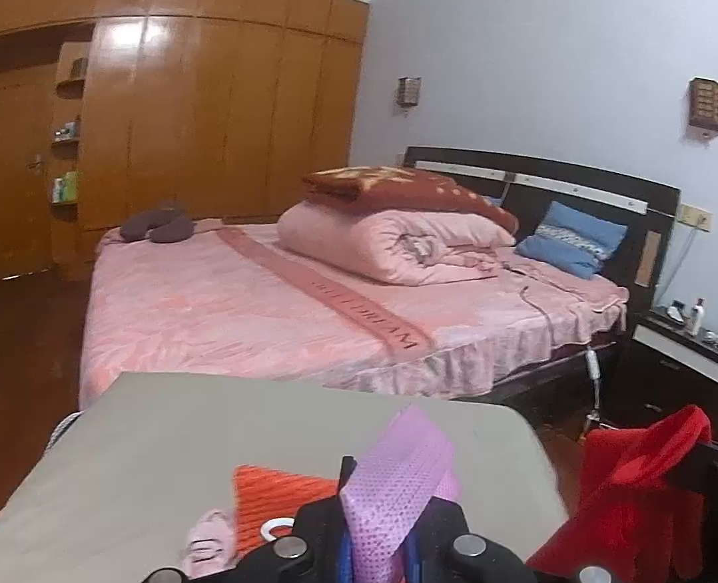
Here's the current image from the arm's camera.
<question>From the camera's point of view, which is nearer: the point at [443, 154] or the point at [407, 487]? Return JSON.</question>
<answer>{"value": "point at [407, 487]"}</answer>
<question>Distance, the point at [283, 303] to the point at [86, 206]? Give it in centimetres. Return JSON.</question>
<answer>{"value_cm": 250}</answer>
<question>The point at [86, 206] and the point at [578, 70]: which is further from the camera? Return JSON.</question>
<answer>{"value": "point at [86, 206]"}</answer>
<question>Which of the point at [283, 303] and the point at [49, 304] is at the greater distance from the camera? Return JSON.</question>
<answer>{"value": "point at [49, 304]"}</answer>
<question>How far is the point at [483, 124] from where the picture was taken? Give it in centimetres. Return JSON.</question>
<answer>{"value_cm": 235}</answer>
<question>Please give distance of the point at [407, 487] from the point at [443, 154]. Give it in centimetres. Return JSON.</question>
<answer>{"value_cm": 276}</answer>
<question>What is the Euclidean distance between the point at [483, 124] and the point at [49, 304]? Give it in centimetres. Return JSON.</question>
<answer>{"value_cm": 302}</answer>
